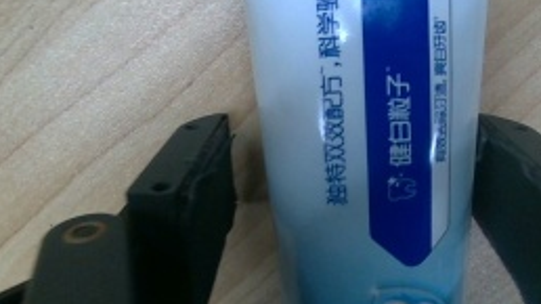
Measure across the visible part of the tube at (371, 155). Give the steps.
Real span ≈ 3.6 cm
Edges: (265, 155), (474, 155)
Span in pixels = 474 − 265 = 209 px
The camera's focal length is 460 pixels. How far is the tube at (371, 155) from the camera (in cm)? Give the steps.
Depth = focal length × real span / span in pixels = 460 × 3.6 / 209 = 7.9 cm
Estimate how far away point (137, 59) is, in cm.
10.0
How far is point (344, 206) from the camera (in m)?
0.079
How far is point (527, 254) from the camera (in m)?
0.076
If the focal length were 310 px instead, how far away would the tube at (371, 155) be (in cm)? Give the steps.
Depth = focal length × real span / span in pixels = 310 × 3.6 / 209 = 5.3 cm
